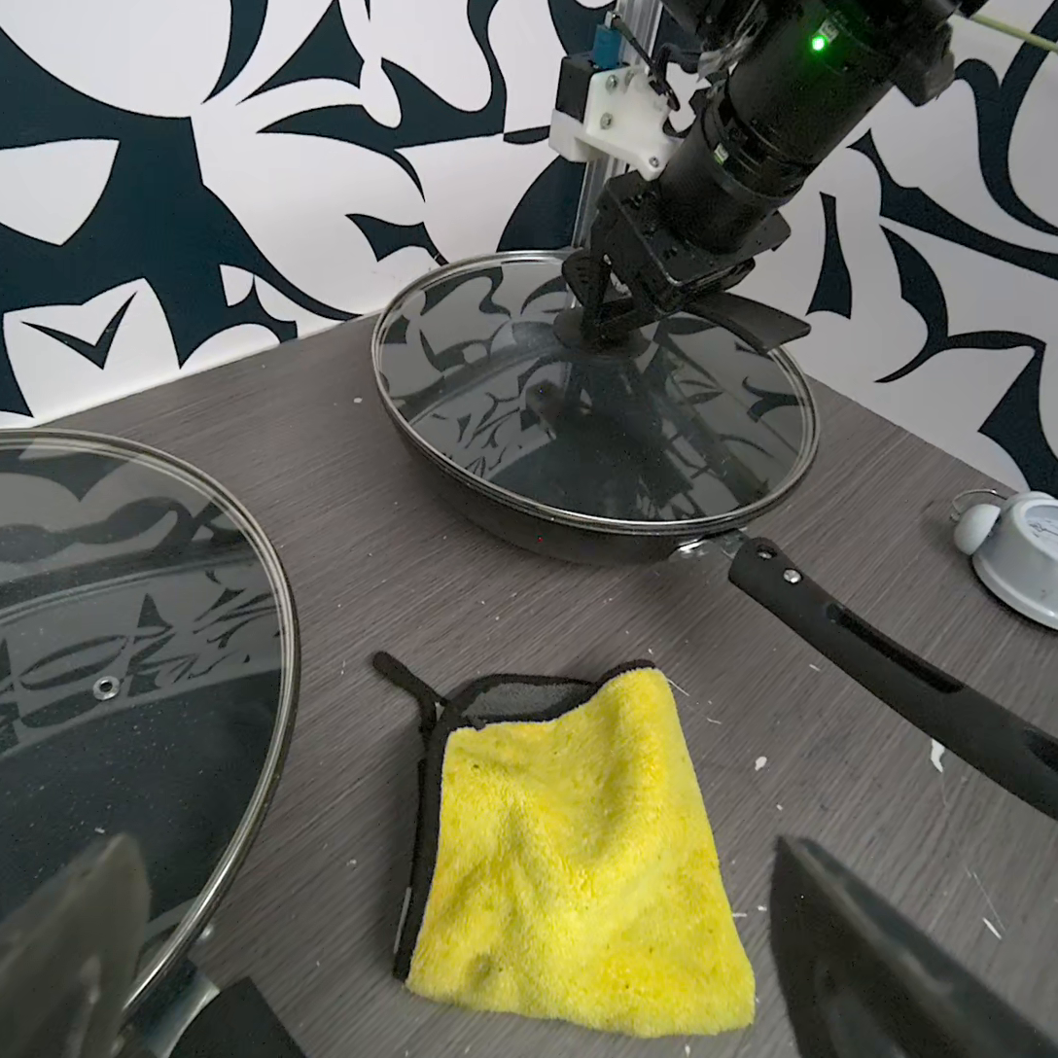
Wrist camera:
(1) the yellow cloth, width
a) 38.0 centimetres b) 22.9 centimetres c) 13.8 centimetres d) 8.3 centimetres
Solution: c
